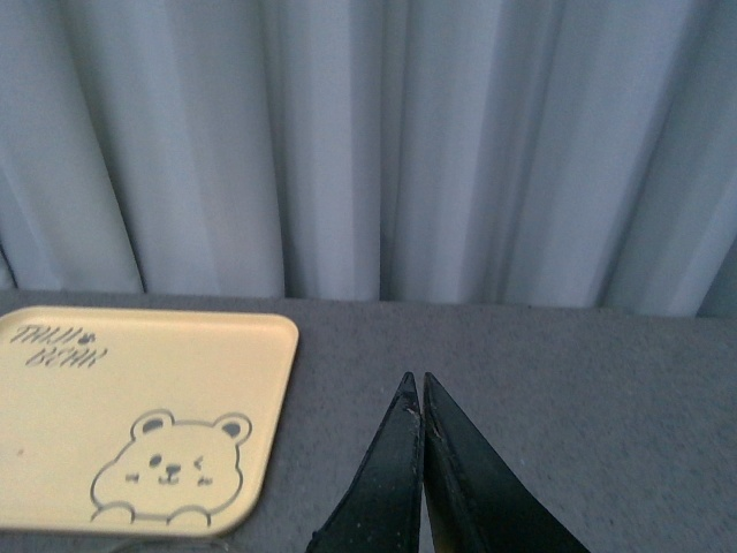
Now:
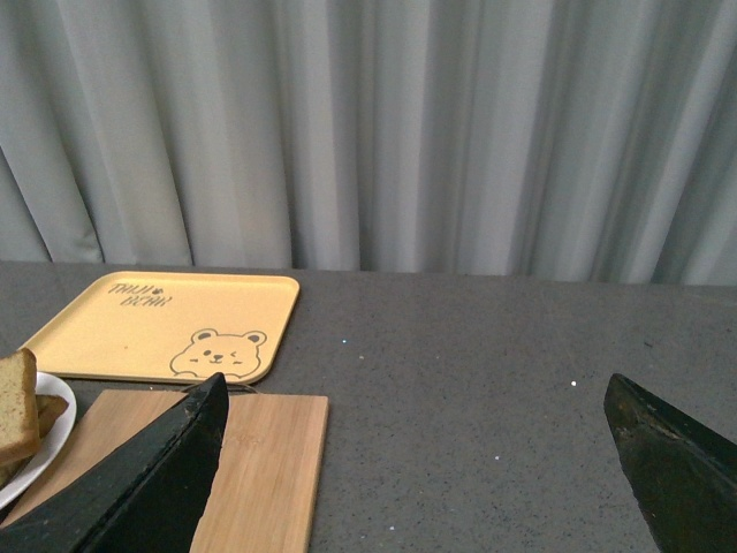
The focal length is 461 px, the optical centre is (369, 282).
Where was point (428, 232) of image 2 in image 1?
[479, 247]
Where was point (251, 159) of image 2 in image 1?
[223, 142]
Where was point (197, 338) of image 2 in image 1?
[141, 429]
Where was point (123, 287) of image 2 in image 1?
[36, 332]
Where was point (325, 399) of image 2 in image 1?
out of view
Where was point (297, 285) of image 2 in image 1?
[295, 329]
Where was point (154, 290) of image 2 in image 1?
[82, 338]
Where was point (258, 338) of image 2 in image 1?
[238, 428]
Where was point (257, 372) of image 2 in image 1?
[238, 503]
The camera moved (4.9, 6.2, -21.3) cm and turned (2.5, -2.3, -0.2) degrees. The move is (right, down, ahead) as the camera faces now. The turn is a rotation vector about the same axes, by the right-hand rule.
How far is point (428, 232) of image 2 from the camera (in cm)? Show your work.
Same point in image 1: (479, 247)
Lens distortion: small
With the camera's turn undone = (479, 247) rotated by (-2.5, 2.3, 0.2) degrees = (499, 267)
Shift in x = 499 - 428 = 71 px
Pixels from centre = 499 - 369 = 130 px
Depth = (focal length · move right - pixels from centre · move ahead) / shift = (461 · 4.9 - 130 · (-21.3)) / 71 = (2258.9 - (-2769)) / 71 = 5027.9 / 71 = 70.8 cm
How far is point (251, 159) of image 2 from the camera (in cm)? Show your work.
Same point in image 1: (223, 142)
Lens distortion: small
With the camera's turn undone = (223, 142) rotated by (-2.5, 2.3, 0.2) degrees = (245, 165)
Shift in x = 245 - 251 = -6 px, too small to triangulate
Estimated depth ≈ 64.7 cm
